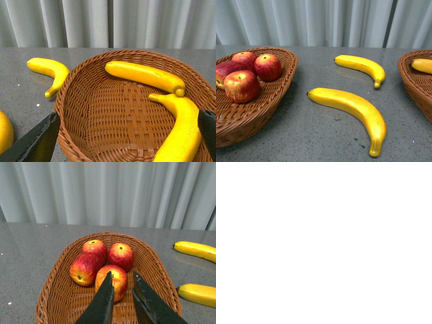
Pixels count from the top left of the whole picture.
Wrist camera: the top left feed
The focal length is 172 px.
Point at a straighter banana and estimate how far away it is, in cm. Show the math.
Position in the image: (144, 75)
Opposite edges: (107, 63), (185, 88)
Size in the image = √((185 - 107)² + (88 - 63)²) = 82 px
True size ≈ 17.8 cm
Depth = focal length · true size / size in the image = 172 · 17.8 / 82 = 37.3 cm
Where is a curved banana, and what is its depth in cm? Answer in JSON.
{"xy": [180, 135], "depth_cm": 22.8}
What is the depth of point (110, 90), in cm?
38.2
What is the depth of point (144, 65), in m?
0.394
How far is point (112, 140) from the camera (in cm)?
26.7
